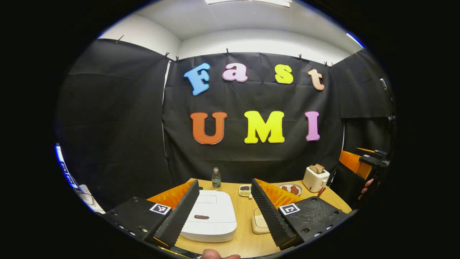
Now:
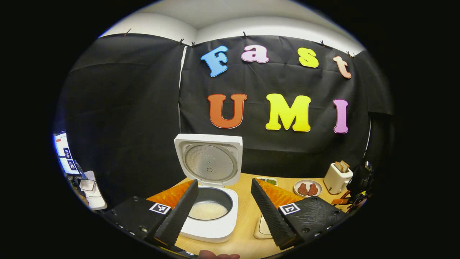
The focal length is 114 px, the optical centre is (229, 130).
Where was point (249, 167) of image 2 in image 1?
[232, 177]
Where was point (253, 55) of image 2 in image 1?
[234, 74]
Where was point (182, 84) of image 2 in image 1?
[165, 101]
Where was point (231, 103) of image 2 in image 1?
[213, 121]
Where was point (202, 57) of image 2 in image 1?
[186, 74]
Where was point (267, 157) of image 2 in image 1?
[247, 167]
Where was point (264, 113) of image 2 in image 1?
[243, 129]
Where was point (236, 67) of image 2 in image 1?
[217, 85]
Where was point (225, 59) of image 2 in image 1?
[207, 78]
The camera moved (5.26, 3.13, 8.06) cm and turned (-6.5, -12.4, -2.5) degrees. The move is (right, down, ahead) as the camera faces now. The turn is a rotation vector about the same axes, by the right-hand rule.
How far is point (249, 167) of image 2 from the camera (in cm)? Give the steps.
In image 1: (232, 177)
Lens distortion: too large to triangulate
Depth by eye ≈ 79.5 cm
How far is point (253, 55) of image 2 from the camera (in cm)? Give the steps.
In image 1: (234, 74)
Lens distortion: too large to triangulate
Depth by eye ≈ 70.7 cm
